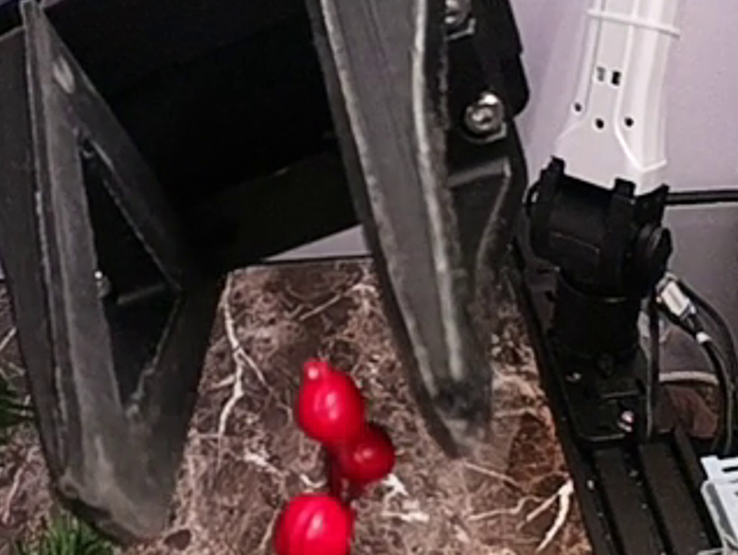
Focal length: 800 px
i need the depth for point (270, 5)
4.9 inches.
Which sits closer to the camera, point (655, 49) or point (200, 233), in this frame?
Point (200, 233).
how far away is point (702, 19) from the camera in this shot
25.8 inches.
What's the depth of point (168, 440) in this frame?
4.4 inches.
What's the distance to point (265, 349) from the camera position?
23.4 inches.
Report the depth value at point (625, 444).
19.5 inches.
